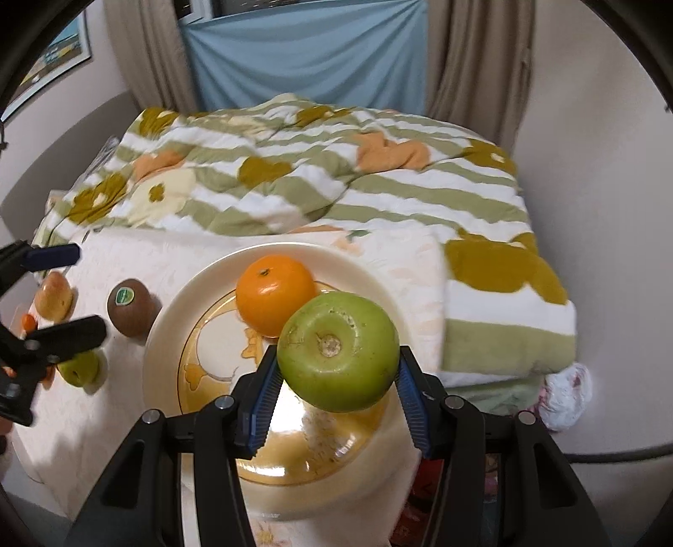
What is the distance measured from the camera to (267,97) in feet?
3.686

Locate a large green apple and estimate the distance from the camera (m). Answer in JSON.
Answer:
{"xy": [339, 351], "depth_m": 0.091}

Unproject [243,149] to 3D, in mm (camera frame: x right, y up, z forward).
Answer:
(-285, 421, 669)

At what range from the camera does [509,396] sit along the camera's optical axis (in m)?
0.368

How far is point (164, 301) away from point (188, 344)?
69 millimetres

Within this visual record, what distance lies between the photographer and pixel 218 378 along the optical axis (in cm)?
17.1

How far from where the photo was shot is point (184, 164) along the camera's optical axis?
28.21 inches

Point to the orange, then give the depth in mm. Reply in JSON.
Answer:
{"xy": [276, 295], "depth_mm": 156}

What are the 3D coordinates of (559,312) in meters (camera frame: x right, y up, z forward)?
(0.325, -0.036, 0.273)

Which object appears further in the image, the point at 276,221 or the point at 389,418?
the point at 276,221

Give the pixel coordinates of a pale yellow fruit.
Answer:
[53, 297]

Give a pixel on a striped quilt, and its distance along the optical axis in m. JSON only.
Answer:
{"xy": [320, 177], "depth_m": 0.545}

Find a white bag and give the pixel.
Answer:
(566, 396)

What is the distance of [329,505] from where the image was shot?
101 mm

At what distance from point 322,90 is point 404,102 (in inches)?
16.83

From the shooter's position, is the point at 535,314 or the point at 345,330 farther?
the point at 535,314

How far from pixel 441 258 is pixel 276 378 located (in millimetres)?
178

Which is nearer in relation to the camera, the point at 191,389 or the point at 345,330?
the point at 345,330

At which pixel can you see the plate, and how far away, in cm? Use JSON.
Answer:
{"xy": [168, 337], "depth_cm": 17.1}

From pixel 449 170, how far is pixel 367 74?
0.823 m

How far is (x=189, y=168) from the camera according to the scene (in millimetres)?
628

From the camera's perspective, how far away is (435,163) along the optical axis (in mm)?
634

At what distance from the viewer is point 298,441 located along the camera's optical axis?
0.481 ft
